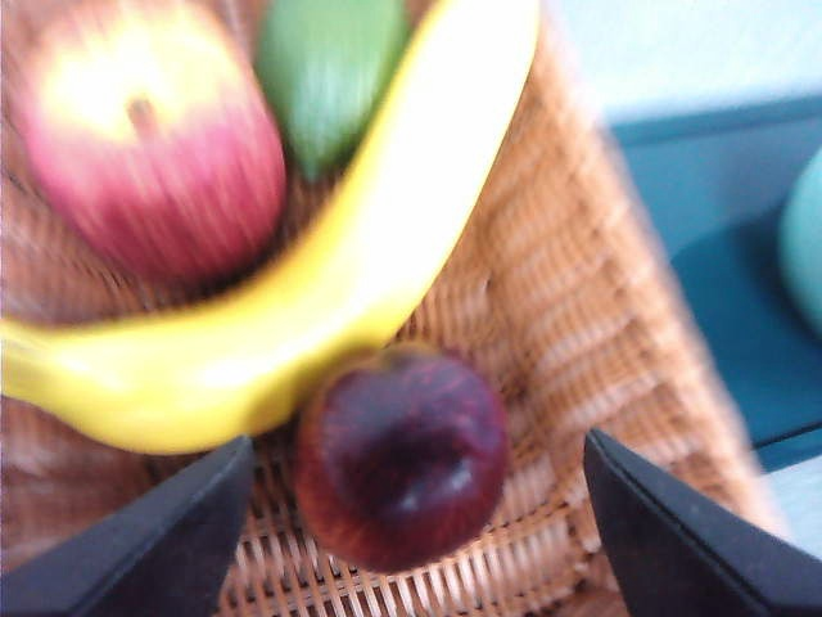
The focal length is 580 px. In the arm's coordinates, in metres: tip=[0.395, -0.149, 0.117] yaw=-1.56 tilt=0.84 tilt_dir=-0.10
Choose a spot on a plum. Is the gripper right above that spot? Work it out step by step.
Plum: pixel (400, 455)
Spot straight below the gripper: (415, 469)
Offset right in the image ≈ -0.004 m
Offset up in the image ≈ 0.003 m
Image right, in the arm's axes = (cos(yaw), sin(yaw)) = (cos(-1.56), sin(-1.56)) = (0.011, -1.000)
Image up, in the arm's axes = (-sin(yaw), cos(yaw)) = (1.000, 0.011)
Move = offset right · image right + offset up · image up = -0.004 · (0.011, -1.000) + 0.003 · (1.000, 0.011) = (0.003, 0.004) m
Target = tip + move = (0.395, -0.149) + (0.003, 0.004) = (0.398, -0.145) m
Length of the move = √(0.003² + 0.004²) = 0.005 m
Lined up (within 0.02 m)? 0.005 < 0.02, so yes
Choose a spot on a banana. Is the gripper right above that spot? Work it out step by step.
Banana: pixel (347, 243)
Spot straight below the gripper: (415, 469)
Offset right in the image ≈ -0.020 m
Offset up in the image ≈ 0.072 m
Image right, in the arm's axes = (cos(yaw), sin(yaw)) = (cos(-1.56), sin(-1.56)) = (0.011, -1.000)
Image up, in the arm's axes = (-sin(yaw), cos(yaw)) = (1.000, 0.011)
Move = offset right · image right + offset up · image up = -0.020 · (0.011, -1.000) + 0.072 · (1.000, 0.011) = (0.072, 0.021) m
Target = tip + move = (0.395, -0.149) + (0.072, 0.021) = (0.467, -0.128) m
Length of the move = √(0.072² + 0.021²) = 0.075 m
Lined up (within 0.02 m)? 0.075 ≥ 0.02, so no
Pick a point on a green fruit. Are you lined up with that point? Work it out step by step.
Green fruit: pixel (328, 70)
Spot straight below the gripper: (415, 469)
Offset right in the image ≈ -0.030 m
Offset up in the image ≈ 0.133 m
Image right, in the arm's axes = (cos(yaw), sin(yaw)) = (cos(-1.56), sin(-1.56)) = (0.011, -1.000)
Image up, in the arm's axes = (-sin(yaw), cos(yaw)) = (1.000, 0.011)
Move = offset right · image right + offset up · image up = -0.030 · (0.011, -1.000) + 0.133 · (1.000, 0.011) = (0.133, 0.031) m
Target = tip + move = (0.395, -0.149) + (0.133, 0.031) = (0.528, -0.118) m
Length of the move = √(0.133² + 0.031²) = 0.137 m
Lined up (within 0.02 m)? 0.137 ≥ 0.02, so no
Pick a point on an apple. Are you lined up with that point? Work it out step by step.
Apple: pixel (147, 142)
Spot straight below the gripper: (415, 469)
Offset right in the image ≈ -0.075 m
Offset up in the image ≈ 0.084 m
Image right, in the arm's axes = (cos(yaw), sin(yaw)) = (cos(-1.56), sin(-1.56)) = (0.011, -1.000)
Image up, in the arm's axes = (-sin(yaw), cos(yaw)) = (1.000, 0.011)
Move = offset right · image right + offset up · image up = -0.075 · (0.011, -1.000) + 0.084 · (1.000, 0.011) = (0.083, 0.076) m
Target = tip + move = (0.395, -0.149) + (0.083, 0.076) = (0.478, -0.073) m
Length of the move = √(0.083² + 0.076²) = 0.113 m
Lined up (within 0.02 m)? 0.113 ≥ 0.02, so no
